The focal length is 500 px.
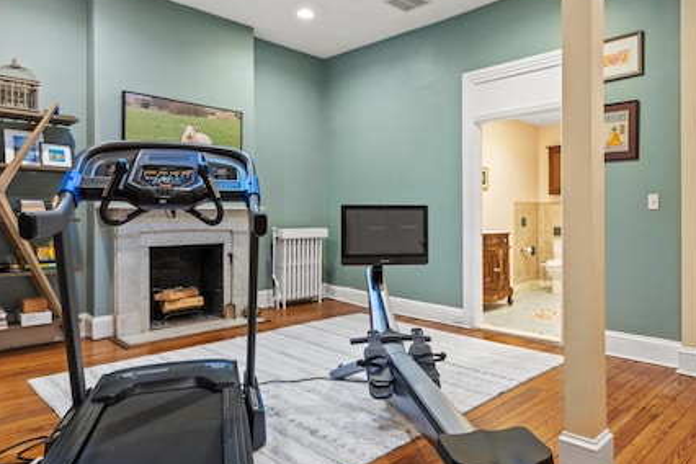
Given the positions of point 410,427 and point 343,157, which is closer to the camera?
point 410,427

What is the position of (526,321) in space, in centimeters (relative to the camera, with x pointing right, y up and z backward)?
(173, -85, -467)

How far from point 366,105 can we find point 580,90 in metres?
3.73

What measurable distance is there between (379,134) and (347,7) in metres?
1.35

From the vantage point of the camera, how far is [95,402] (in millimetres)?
2192

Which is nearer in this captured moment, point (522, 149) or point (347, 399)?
point (347, 399)

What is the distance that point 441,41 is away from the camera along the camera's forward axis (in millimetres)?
4721

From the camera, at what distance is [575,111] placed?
6.47 ft

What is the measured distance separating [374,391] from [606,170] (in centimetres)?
237

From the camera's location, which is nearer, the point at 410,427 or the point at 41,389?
the point at 410,427

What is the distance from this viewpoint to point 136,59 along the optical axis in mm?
4418

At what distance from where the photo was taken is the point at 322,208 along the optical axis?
20.0 ft

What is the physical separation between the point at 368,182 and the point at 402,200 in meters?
0.55

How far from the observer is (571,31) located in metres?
1.98

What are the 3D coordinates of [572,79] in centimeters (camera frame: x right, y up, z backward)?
(94, 64, -198)

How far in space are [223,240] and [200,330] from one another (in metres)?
0.87

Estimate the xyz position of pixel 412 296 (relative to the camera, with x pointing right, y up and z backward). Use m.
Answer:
(0.67, -0.65, -5.01)

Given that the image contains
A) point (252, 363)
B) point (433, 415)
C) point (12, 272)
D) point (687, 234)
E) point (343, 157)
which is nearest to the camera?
point (433, 415)

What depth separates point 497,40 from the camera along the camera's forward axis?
13.9 feet

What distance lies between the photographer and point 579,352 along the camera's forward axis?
78.2 inches

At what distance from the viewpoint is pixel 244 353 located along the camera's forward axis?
3.73 meters

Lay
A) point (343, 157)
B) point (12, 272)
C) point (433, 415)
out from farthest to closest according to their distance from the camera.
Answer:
point (343, 157) > point (12, 272) > point (433, 415)

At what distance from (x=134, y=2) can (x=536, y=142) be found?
540cm
